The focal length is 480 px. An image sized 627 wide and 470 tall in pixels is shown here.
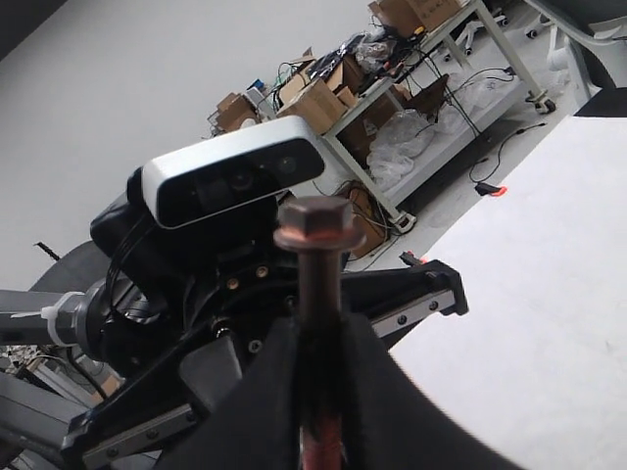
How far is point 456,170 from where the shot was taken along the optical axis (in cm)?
250.0

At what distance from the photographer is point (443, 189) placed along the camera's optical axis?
2445 millimetres

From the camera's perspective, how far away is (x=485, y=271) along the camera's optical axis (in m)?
0.590

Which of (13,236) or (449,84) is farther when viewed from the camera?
(13,236)

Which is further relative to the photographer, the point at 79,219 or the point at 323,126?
the point at 79,219

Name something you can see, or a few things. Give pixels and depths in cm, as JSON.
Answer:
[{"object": "bolt", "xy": [313, 255], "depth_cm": 10.2}]

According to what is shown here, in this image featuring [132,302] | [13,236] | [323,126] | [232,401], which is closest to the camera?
[232,401]

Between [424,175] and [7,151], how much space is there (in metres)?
2.772

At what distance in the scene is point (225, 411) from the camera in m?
0.079

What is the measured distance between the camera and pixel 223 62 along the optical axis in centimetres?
353.4

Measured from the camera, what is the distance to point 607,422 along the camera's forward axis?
36.0 cm

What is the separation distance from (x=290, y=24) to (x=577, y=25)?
2.663 m

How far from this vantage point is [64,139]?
336.2 cm

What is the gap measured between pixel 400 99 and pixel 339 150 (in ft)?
2.482

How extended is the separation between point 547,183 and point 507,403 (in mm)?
325

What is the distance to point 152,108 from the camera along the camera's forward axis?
11.452ft

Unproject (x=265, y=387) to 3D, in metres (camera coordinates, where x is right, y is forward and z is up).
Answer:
(-0.010, 0.086, -0.031)

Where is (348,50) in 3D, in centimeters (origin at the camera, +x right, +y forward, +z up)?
(15.3, 249.0, 84.7)
